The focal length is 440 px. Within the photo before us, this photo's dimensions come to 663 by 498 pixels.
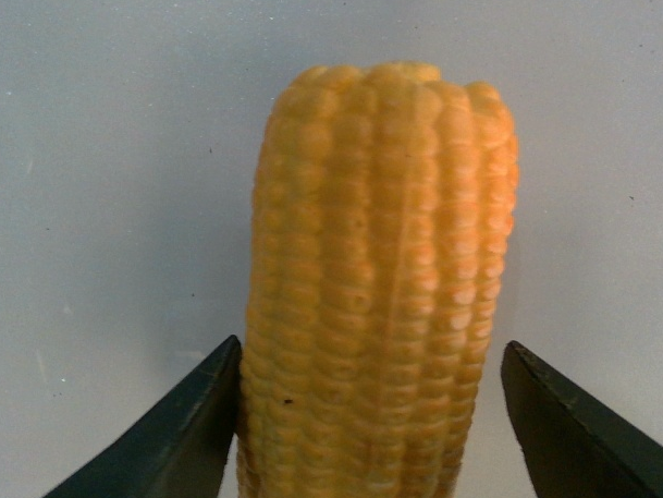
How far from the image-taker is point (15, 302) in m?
0.126

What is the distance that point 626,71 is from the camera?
0.106 metres

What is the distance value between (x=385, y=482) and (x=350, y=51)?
97mm

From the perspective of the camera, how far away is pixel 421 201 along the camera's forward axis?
0.066m

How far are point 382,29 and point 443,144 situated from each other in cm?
5.7

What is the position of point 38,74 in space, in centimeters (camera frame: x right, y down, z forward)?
(-7.7, -4.6, 11.5)

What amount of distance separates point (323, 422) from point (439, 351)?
23mm

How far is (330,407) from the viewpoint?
7.3 centimetres

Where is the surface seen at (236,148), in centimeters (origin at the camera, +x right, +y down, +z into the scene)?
(-2.5, -2.6, 11.5)

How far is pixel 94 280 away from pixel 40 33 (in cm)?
6.6

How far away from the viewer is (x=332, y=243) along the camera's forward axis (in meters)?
0.070

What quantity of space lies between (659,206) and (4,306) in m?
0.183

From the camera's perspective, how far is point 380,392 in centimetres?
7.1

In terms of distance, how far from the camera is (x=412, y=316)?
0.224 ft

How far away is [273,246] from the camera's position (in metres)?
0.075

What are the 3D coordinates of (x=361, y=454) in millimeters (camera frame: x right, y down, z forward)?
(5, 35, 73)

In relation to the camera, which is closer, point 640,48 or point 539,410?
point 539,410

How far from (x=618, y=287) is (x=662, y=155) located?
0.035 metres

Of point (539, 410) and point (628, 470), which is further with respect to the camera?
point (539, 410)

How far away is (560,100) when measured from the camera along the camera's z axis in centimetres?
10.7

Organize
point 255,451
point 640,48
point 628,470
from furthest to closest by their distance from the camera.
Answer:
point 640,48, point 255,451, point 628,470

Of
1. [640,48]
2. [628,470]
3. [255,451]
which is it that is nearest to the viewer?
[628,470]

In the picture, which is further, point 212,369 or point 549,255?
point 549,255
